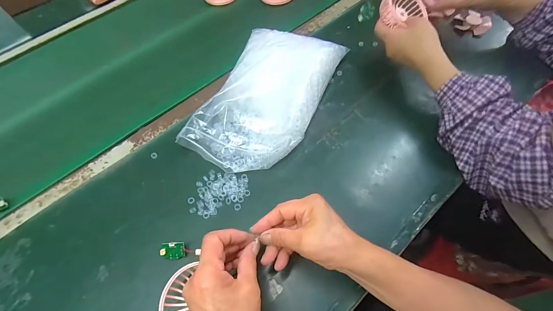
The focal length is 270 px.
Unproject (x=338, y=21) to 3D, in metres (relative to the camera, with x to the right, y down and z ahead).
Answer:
(0.139, -0.303, 0.602)

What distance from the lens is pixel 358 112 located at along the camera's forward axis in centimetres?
48.0

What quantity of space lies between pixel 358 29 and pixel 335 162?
34.0 cm

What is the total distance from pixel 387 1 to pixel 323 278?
18.12 inches

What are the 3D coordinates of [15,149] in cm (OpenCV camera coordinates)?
(-48.6, -1.0, 49.5)

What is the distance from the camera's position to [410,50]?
0.43 meters

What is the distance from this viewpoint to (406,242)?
0.36m

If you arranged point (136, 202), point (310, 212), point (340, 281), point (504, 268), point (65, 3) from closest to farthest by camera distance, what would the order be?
point (310, 212)
point (340, 281)
point (136, 202)
point (504, 268)
point (65, 3)

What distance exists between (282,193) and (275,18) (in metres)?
0.44

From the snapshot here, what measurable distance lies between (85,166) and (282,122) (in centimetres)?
34.4

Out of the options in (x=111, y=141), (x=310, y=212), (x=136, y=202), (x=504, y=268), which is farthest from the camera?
(x=504, y=268)

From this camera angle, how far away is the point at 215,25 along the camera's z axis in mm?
625

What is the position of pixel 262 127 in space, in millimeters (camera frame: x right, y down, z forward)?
(-23, -46, 434)

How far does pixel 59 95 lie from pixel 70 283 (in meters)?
0.39

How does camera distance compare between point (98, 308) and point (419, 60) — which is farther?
point (419, 60)

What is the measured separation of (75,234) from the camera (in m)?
0.38

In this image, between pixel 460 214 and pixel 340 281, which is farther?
pixel 460 214

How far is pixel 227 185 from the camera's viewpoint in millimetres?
410

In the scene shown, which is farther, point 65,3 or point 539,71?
point 65,3

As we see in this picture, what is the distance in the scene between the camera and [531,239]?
0.45m

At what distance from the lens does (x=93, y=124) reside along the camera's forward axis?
1.661ft

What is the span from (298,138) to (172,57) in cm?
34.1

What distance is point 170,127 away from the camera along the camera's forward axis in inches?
18.82
